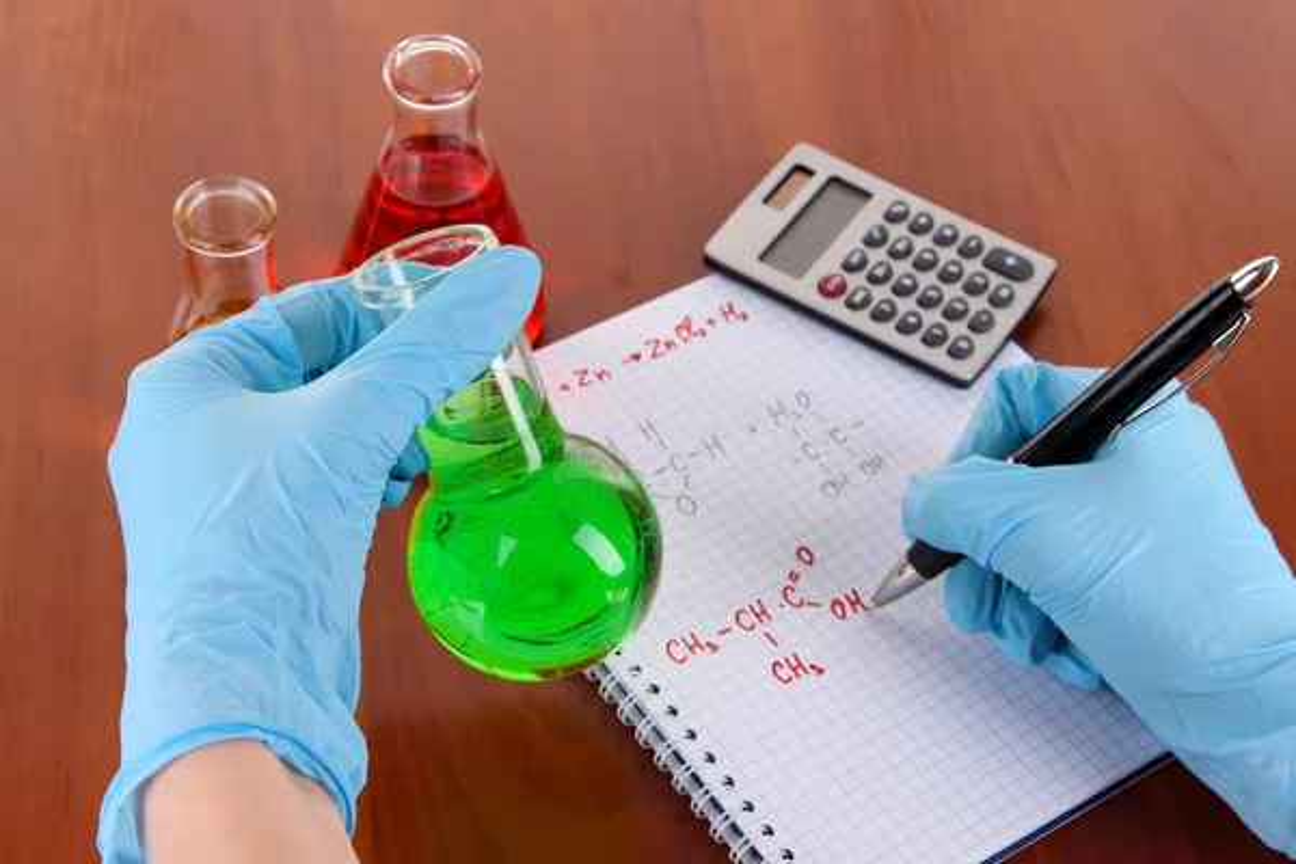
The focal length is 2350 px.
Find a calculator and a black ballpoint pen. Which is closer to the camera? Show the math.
Calculator: pixel (882, 264), depth ≈ 73.0 cm
Black ballpoint pen: pixel (1115, 400), depth ≈ 63.3 cm
Comparison: 63.3 < 73.0
Answer: black ballpoint pen
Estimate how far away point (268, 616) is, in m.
0.597
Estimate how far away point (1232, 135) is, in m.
0.779
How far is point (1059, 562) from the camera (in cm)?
64.5
